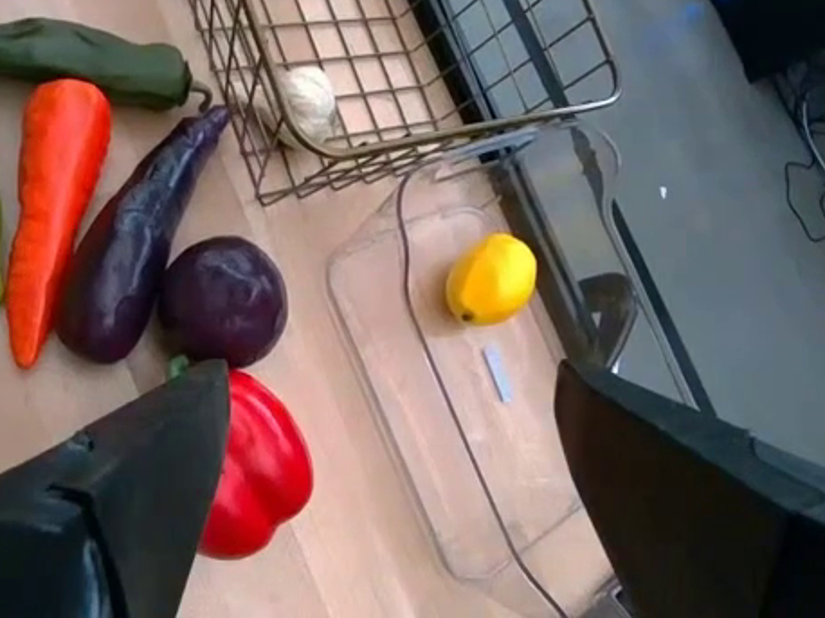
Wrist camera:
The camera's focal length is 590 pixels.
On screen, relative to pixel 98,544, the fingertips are higher.
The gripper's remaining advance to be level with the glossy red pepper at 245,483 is 0.119 metres.
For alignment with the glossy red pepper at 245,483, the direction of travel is left.
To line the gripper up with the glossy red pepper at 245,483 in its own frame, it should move 0.054 metres left and 0.115 metres down.
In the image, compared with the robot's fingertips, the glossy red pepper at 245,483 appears lower.
